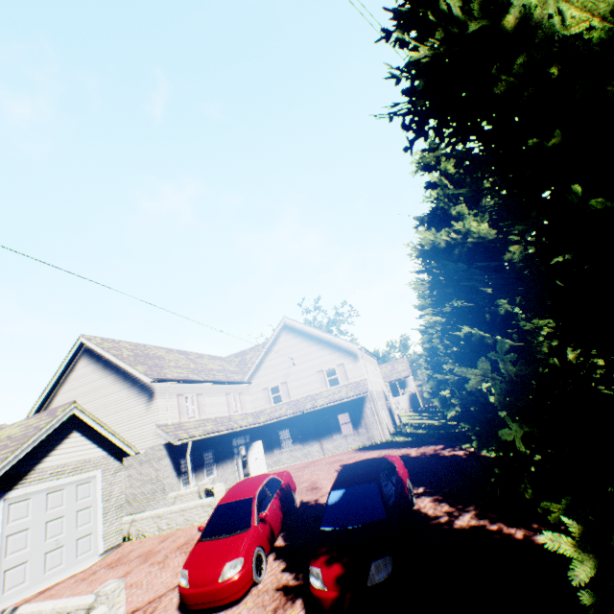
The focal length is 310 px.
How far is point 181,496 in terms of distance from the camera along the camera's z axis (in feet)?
50.2

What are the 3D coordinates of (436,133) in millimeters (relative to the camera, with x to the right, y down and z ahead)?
(2113, -2836, 5027)

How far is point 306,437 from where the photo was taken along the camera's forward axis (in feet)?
77.7

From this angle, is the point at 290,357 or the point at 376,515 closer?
the point at 376,515

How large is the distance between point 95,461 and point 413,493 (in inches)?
500

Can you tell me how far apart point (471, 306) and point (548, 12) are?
6.41 m

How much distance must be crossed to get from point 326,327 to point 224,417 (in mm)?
32849

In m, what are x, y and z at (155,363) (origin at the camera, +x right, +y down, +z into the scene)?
(-9.91, 3.68, 20.12)

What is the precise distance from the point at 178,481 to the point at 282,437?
42.9 ft

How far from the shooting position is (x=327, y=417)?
23.5 m

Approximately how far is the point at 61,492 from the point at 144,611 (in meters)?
6.31

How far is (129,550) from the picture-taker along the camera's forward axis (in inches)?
466

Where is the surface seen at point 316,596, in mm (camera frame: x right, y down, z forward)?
(173, 5476, 5812)

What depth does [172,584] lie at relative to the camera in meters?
8.59

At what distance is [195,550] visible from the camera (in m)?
8.05

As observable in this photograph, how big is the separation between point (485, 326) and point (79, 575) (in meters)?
15.9

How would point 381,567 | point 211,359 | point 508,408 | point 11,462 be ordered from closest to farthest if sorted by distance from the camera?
1. point 508,408
2. point 381,567
3. point 11,462
4. point 211,359

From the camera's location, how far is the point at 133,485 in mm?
16266

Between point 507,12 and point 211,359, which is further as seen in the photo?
point 211,359

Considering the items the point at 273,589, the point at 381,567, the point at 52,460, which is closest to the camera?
the point at 381,567

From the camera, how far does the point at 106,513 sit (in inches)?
498

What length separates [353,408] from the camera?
906 inches

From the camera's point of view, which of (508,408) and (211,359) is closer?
(508,408)
